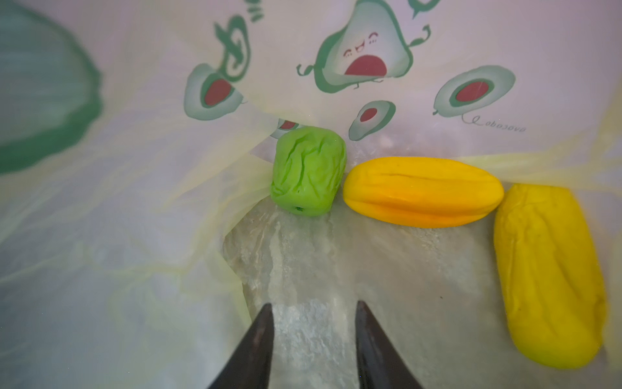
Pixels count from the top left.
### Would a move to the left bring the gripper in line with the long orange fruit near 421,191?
No

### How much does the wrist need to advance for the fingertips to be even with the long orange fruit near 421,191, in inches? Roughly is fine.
4 in forward.

